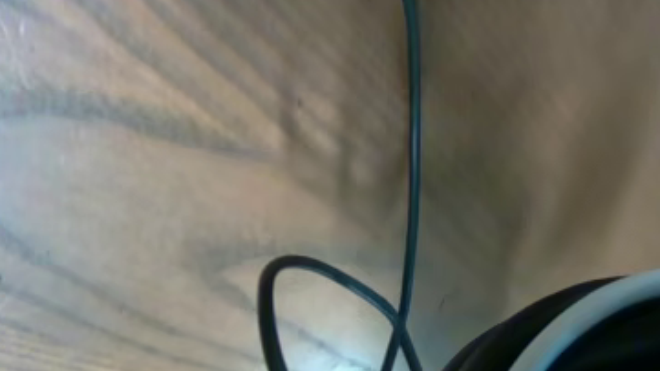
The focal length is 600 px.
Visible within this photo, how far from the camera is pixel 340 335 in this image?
292 millimetres

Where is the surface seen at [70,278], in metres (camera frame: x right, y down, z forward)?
(-0.087, 0.032, 0.214)

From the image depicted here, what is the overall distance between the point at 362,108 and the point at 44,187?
0.107 meters

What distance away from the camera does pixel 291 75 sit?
0.206 meters

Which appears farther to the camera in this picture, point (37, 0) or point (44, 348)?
point (44, 348)

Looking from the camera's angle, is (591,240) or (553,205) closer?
(553,205)

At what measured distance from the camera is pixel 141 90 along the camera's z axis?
0.190 meters

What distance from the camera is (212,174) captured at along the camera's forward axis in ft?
0.704

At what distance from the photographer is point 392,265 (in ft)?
0.915

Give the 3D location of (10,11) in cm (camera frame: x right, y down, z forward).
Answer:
(-7.9, -4.3, 16.7)

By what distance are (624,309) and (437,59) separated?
0.160m

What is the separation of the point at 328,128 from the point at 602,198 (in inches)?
7.36

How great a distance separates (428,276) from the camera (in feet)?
0.967

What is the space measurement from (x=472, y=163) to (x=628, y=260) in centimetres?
19.0

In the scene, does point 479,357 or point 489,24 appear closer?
point 479,357

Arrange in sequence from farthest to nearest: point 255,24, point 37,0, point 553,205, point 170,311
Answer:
point 553,205
point 170,311
point 255,24
point 37,0

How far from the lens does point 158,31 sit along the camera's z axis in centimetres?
18.3

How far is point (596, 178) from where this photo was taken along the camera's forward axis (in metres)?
0.311

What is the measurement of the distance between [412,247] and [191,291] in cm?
10.1

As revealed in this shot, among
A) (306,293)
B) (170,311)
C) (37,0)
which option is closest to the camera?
(37,0)

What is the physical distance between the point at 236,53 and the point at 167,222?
0.212ft

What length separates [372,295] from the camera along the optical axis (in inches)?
11.15

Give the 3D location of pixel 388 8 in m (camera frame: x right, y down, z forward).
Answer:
(0.021, -0.060, 0.207)
